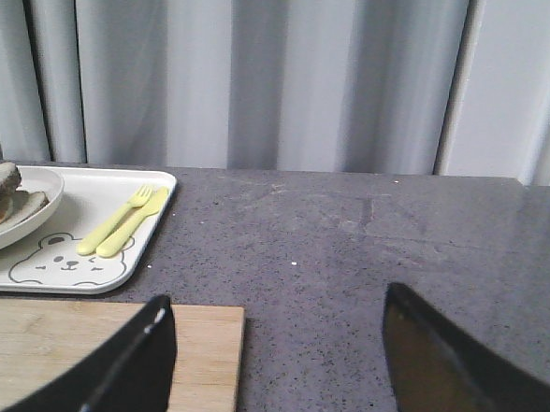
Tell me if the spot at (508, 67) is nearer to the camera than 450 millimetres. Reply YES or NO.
NO

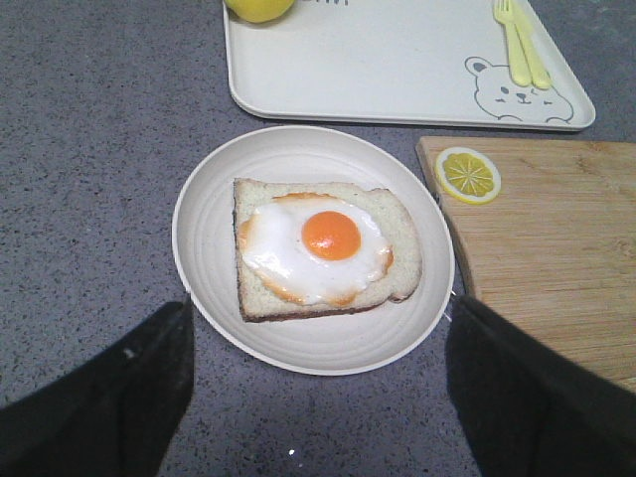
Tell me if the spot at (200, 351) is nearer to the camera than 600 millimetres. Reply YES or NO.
YES

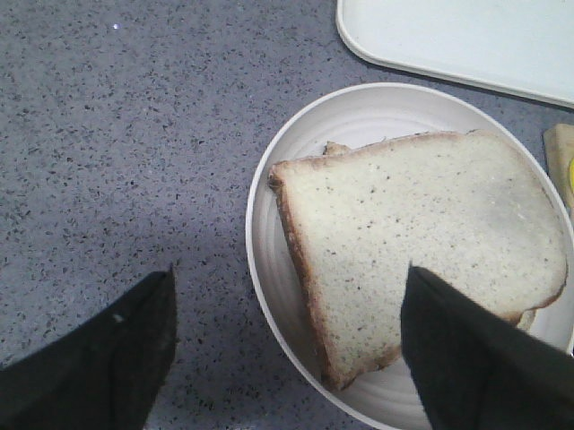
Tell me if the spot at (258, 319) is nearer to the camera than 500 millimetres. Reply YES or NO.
YES

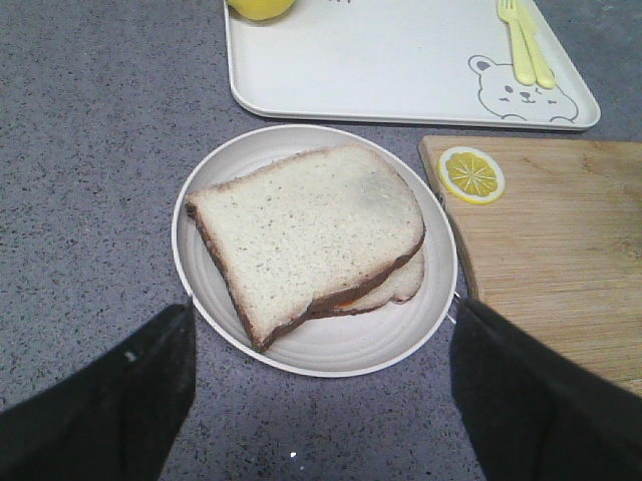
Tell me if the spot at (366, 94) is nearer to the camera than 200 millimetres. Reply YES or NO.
NO

